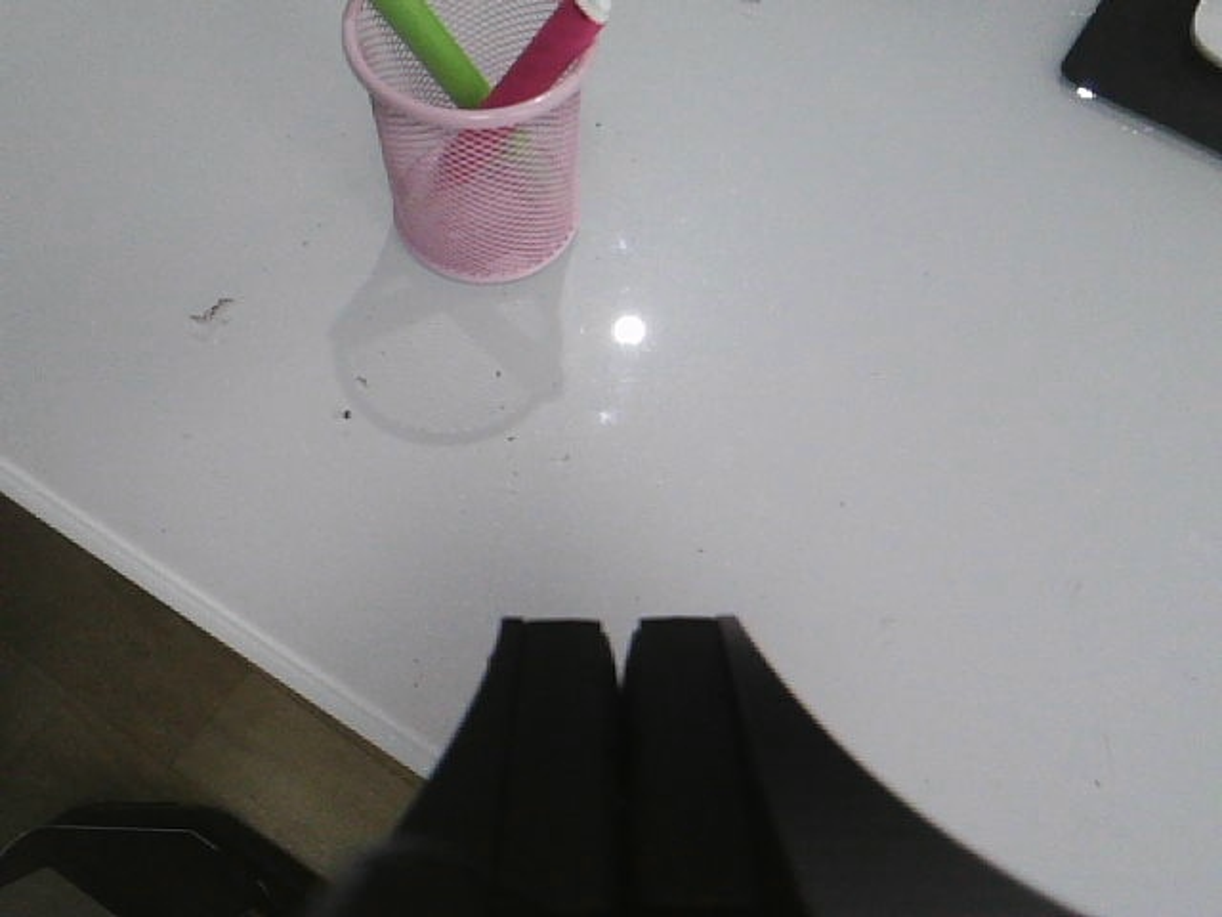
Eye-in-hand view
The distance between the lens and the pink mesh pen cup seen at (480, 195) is 35.4 centimeters.
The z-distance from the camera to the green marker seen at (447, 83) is 35.7 centimeters.
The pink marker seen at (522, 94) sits 34.1 centimeters from the camera.
